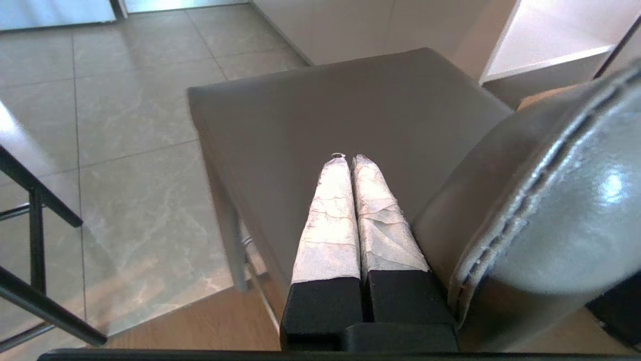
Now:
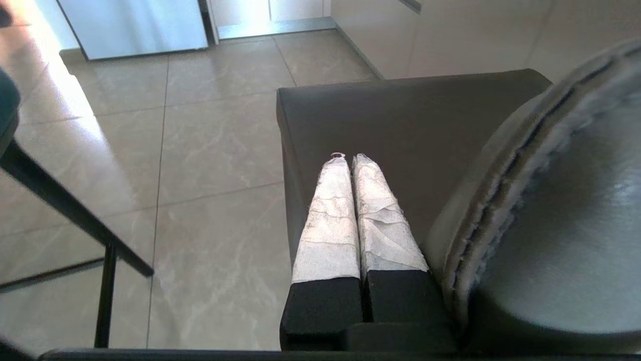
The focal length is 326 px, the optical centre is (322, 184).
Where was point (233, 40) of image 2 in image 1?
[143, 14]
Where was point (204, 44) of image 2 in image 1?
[111, 17]
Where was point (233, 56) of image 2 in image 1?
[144, 30]
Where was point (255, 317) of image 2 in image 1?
[187, 246]
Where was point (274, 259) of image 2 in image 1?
[201, 200]
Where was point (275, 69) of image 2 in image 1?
[190, 41]
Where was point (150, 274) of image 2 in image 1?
[79, 224]
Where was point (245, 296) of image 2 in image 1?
[176, 231]
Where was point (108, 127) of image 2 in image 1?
[11, 100]
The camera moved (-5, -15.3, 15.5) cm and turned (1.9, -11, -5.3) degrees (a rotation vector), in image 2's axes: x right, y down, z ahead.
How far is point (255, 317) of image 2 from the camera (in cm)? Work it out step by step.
In image 1: (187, 246)
Lens distortion: small
Corrected for the turn = (187, 246) rotated by (-1.9, 11, 5.3) degrees = (250, 244)
Parallax in y = 244 - 317 = -73 px
Pixels from centre = 244 - 184 = 60 px
Depth = (focal length × move down - pixels from centre × move ahead) / parallax = (326 × (-15.3) - 60 × 15.5) / (-73) = (-4987.8 - 930) / (-73) = -5917.8 / (-73) = 81.1 cm
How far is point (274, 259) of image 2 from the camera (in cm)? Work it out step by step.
In image 1: (201, 200)
Lens distortion: small
Corrected for the turn = (201, 200) rotated by (-1.9, 11, 5.3) degrees = (267, 202)
Parallax in y = 202 - 259 = -57 px
Pixels from centre = 202 - 184 = 18 px
Depth = (focal length × move down - pixels from centre × move ahead) / parallax = (326 × (-15.3) - 18 × 15.5) / (-57) = (-4987.8 - 279) / (-57) = -5266.8 / (-57) = 92.4 cm
